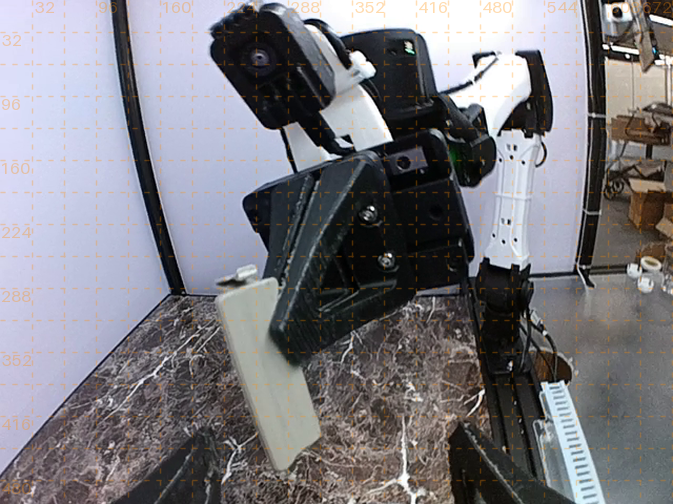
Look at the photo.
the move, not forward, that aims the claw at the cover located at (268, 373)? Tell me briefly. 1.9 cm left and 1.8 cm up, then it's aligned.
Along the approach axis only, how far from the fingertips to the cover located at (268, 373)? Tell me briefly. Estimated 1.1 cm.
